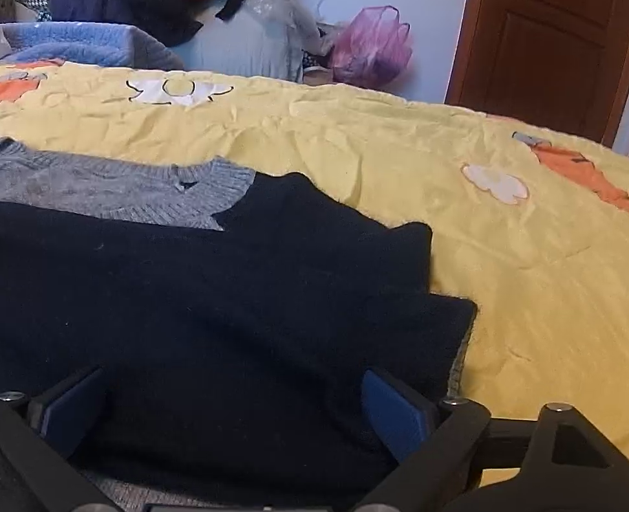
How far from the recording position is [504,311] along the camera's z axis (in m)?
0.220

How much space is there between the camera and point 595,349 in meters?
0.207

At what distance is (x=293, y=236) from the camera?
23.7 cm

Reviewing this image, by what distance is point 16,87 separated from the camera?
1.250 feet

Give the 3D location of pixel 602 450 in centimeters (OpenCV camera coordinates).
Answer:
(5.7, 3.6, 7.5)

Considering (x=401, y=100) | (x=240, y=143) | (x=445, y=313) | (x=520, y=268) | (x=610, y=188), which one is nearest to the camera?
(x=445, y=313)

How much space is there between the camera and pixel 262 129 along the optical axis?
0.351 meters

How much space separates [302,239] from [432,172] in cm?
14.6

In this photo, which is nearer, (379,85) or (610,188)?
(610,188)

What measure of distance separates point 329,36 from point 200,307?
1.853m

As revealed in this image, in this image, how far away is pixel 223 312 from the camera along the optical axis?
161 mm

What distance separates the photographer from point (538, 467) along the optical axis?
0.068m

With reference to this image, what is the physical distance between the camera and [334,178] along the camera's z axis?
1.016 feet

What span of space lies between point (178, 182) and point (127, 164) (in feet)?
0.145

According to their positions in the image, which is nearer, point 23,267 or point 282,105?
point 23,267

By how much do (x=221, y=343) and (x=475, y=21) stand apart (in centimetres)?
215.2

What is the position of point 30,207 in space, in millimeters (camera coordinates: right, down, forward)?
(-138, -25, 206)

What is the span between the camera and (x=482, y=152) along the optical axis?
0.410m

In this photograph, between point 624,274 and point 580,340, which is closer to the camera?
point 580,340

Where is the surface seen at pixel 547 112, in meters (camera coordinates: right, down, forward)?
(1.129, -0.668, 2.028)

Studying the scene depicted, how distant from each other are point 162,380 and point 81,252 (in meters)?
0.078

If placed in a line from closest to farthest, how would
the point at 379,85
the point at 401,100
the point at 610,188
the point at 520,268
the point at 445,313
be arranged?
the point at 445,313, the point at 520,268, the point at 610,188, the point at 401,100, the point at 379,85

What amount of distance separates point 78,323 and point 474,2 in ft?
7.147
